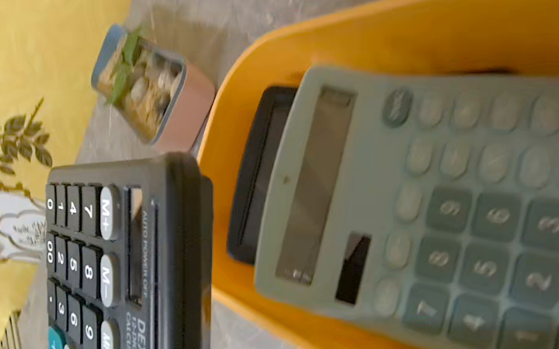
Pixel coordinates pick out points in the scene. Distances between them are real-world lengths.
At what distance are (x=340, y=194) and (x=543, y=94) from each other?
8.9cm

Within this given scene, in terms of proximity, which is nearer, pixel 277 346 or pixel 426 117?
pixel 426 117

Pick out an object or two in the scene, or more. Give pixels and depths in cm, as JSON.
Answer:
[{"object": "grey-green calculator", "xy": [459, 235], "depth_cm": 20.8}]

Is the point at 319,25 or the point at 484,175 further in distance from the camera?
the point at 319,25

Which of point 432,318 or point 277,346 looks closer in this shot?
point 432,318

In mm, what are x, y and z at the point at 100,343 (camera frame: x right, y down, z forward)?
(-56, 51, 116)

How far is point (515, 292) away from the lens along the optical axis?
195mm

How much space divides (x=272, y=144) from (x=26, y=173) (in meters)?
0.601

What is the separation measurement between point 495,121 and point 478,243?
0.052 m

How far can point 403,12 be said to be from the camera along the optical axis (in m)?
0.224

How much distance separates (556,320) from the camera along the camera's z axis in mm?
189

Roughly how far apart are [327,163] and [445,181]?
0.053 meters

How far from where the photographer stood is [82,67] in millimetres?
698

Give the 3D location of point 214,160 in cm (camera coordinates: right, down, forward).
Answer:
(-5.0, -0.9, 30.8)

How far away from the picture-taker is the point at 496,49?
229 millimetres

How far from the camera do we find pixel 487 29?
0.218 m

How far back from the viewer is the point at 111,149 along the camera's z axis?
554mm

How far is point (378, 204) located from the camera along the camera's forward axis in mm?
221
